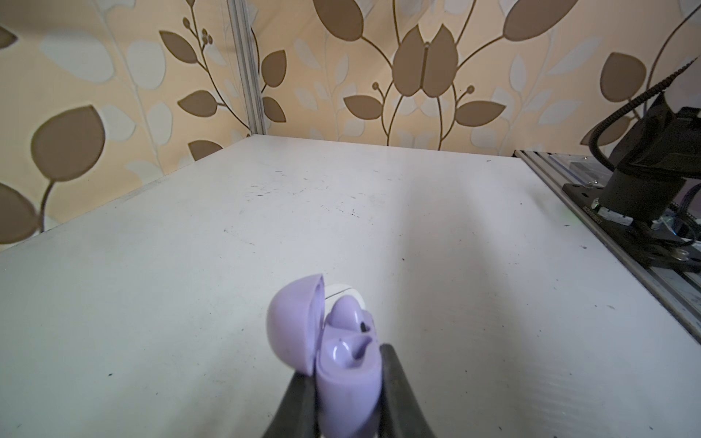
offset from gripper axis to the lavender charging case @ (332,349): Left: 0.2 in, then up: 0.6 in
sideways and up-down gripper shift to the lid @ (295,311): Left: 0.6 in, then up: 1.1 in
depth to the lid @ (295,311): 3.0 in
